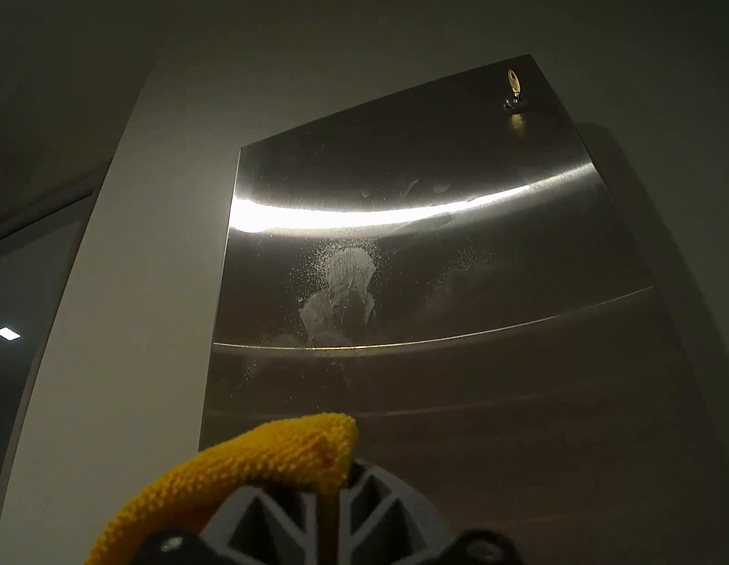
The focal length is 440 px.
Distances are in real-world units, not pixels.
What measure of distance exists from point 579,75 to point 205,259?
44.4cm

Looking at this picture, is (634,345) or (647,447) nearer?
(647,447)

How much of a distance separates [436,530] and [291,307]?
0.268 m

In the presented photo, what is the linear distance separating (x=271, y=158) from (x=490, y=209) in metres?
0.233

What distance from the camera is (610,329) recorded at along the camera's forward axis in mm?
249

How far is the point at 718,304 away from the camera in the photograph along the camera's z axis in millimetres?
292

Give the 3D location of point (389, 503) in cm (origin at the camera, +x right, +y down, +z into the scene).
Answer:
(0.5, 4.2, 7.9)

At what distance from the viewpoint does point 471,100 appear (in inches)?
15.76

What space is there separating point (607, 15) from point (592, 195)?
1.228 feet

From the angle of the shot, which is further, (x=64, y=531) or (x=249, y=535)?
(x=64, y=531)

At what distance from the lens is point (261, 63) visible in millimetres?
700

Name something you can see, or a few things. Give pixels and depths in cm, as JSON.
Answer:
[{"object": "tall brushed-steel panel", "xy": [413, 395], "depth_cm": 26.2}, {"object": "key", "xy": [514, 86], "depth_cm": 39.3}]

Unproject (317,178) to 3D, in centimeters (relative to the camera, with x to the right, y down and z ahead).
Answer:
(-4.2, -9.6, 40.6)

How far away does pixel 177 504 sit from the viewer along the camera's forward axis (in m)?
0.085

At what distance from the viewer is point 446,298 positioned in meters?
0.294

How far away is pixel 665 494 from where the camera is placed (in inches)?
7.58

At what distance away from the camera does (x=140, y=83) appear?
140.0cm

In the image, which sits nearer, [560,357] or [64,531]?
[560,357]
